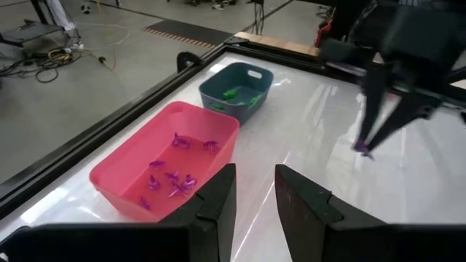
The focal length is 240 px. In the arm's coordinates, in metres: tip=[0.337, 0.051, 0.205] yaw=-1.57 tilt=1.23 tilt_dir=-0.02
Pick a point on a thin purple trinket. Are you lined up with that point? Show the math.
Thin purple trinket: pixel (154, 184)
Where the gripper would land if lowered vertically: below the image
Gap right in the image ~ -0.114 m
Gap up in the image ~ 0.142 m
Image right, in the arm's axes = (cos(yaw), sin(yaw)) = (cos(-1.57), sin(-1.57)) = (0.001, -1.000)
Image up, in the arm's axes = (-sin(yaw), cos(yaw)) = (1.000, 0.001)
Move = gap right * image right + gap up * image up = -0.114 * (0.001, -1.000) + 0.142 * (1.000, 0.001) = (0.142, 0.114) m
New position = tip + move = (0.337, 0.051) + (0.142, 0.114) = (0.479, 0.165) m
Distance to move = sqrt(0.142**2 + 0.114**2) = 0.182 m
Lined up (within 0.02 m)? 0.182 >= 0.02, so no
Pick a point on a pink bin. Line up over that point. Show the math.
Pink bin: pixel (120, 175)
Where the gripper would land if lowered vertically: below the image
Gap right in the image ~ -0.157 m
Gap up in the image ~ 0.139 m
Image right, in the arm's axes = (cos(yaw), sin(yaw)) = (cos(-1.57), sin(-1.57)) = (0.001, -1.000)
Image up, in the arm's axes = (-sin(yaw), cos(yaw)) = (1.000, 0.001)
Move = gap right * image right + gap up * image up = -0.157 * (0.001, -1.000) + 0.139 * (1.000, 0.001) = (0.139, 0.157) m
New position = tip + move = (0.337, 0.051) + (0.139, 0.157) = (0.476, 0.208) m
Distance to move = sqrt(0.139**2 + 0.157**2) = 0.210 m
Already lined up (within 0.02 m)? 0.210 >= 0.02, so no
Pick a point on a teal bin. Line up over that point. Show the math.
Teal bin: pixel (234, 90)
Where the gripper would land if lowered vertically: below the image
Gap right in the image ~ -0.003 m
Gap up in the image ~ 0.398 m
Image right, in the arm's axes = (cos(yaw), sin(yaw)) = (cos(-1.57), sin(-1.57)) = (0.001, -1.000)
Image up, in the arm's axes = (-sin(yaw), cos(yaw)) = (1.000, 0.001)
Move = gap right * image right + gap up * image up = -0.003 * (0.001, -1.000) + 0.398 * (1.000, 0.001) = (0.398, 0.003) m
New position = tip + move = (0.337, 0.051) + (0.398, 0.003) = (0.735, 0.054) m
Distance to move = sqrt(0.398**2 + 0.003**2) = 0.398 m
Already lined up (within 0.02 m)? 0.398 >= 0.02, so no
